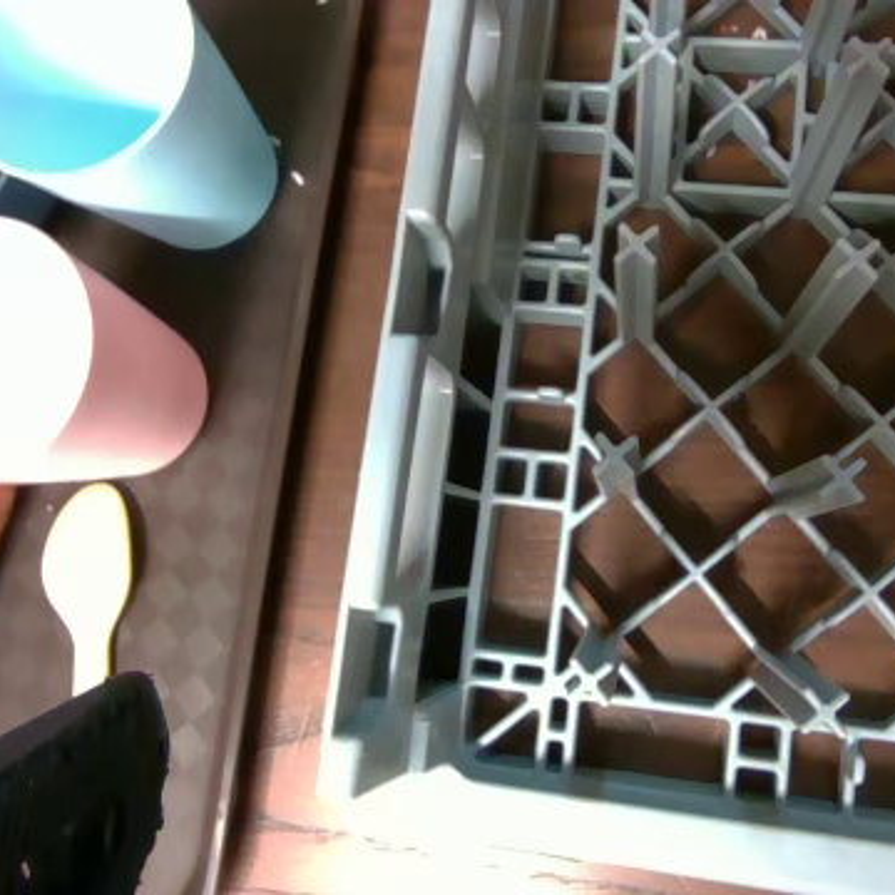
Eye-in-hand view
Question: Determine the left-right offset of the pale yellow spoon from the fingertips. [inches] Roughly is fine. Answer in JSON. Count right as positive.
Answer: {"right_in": -7}

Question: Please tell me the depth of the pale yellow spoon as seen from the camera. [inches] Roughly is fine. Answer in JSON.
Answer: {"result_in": 11}

